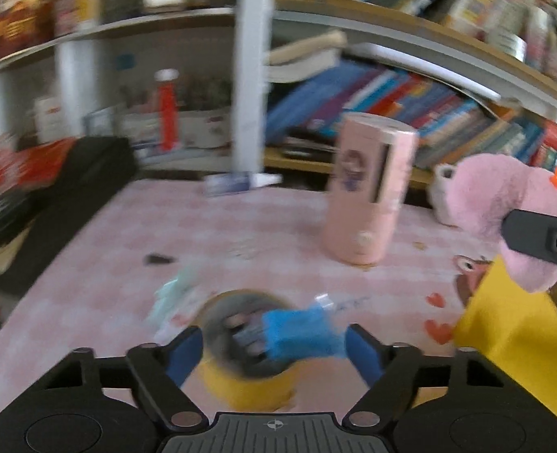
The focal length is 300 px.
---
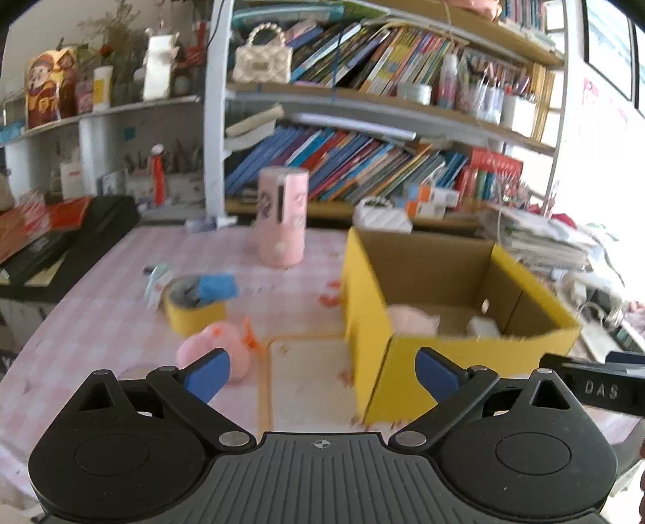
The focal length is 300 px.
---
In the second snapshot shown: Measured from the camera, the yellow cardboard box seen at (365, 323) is 28.7 cm away.
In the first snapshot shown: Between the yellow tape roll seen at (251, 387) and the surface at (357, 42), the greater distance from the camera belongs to the surface at (357, 42).
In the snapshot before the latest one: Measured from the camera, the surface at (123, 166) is 49.3 cm away.
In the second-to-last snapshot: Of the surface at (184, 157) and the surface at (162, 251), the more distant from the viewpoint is the surface at (184, 157).
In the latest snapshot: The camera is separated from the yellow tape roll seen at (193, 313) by 33.3 cm.
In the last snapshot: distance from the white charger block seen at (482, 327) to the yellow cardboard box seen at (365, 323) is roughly 20.4 cm
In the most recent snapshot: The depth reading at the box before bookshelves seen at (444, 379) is 10.6 cm.
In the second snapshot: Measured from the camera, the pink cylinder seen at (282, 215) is 47.0 cm away.
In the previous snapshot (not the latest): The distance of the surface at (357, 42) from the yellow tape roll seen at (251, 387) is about 59.7 cm.
